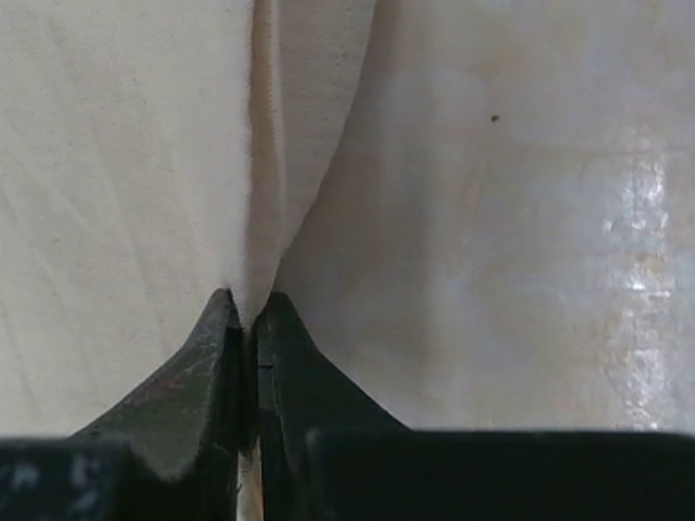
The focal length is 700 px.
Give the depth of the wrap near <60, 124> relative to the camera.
about 5.8 in
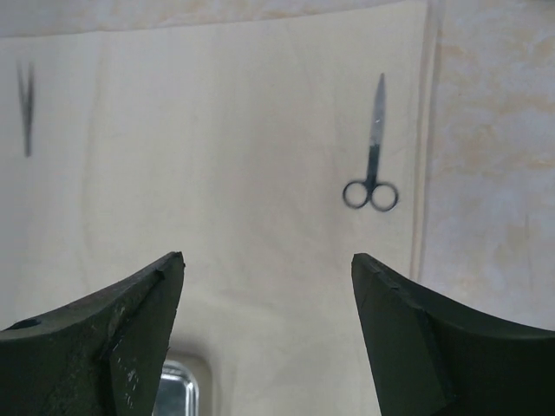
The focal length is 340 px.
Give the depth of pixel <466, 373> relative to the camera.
about 2.4 in
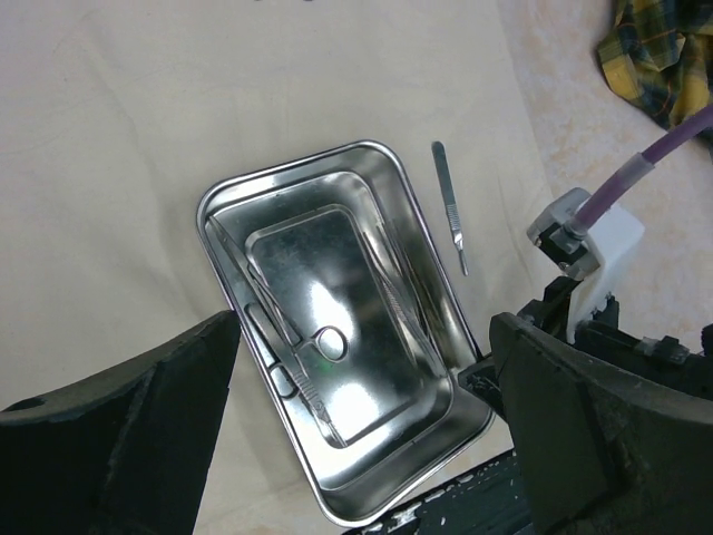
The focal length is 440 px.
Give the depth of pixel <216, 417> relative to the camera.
about 5.1 in
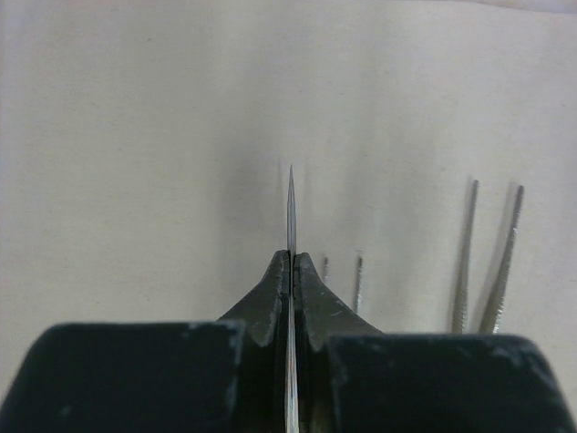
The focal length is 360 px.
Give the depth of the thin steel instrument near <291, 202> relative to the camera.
about 6.3 in
